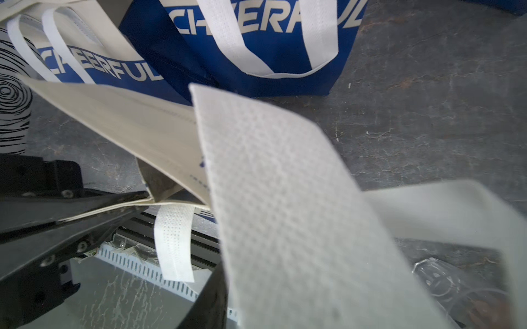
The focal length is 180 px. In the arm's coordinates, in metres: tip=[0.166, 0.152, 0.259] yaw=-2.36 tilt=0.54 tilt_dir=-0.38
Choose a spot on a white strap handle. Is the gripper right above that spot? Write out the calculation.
White strap handle: pixel (319, 10)
Where the gripper would land: (291, 196)
Error right in the image: about 0.034 m
Error up in the image: about 0.159 m
Image right, in the arm's axes = (cos(yaw), sin(yaw)) = (cos(-2.36), sin(-2.36)) = (-0.710, -0.704)
Image up, in the arm's axes = (-sin(yaw), cos(yaw)) = (0.704, -0.710)
Move = error right * image right + error up * image up = 0.034 * (-0.710, -0.704) + 0.159 * (0.704, -0.710) = (0.088, -0.137) m
Goal = tip + move = (0.166, 0.152) + (0.088, -0.137) = (0.254, 0.015) m
Distance to move = sqrt(0.088^2 + (-0.137)^2) = 0.163 m
Lined up (within 0.02 m)? 0.163 >= 0.02, so no
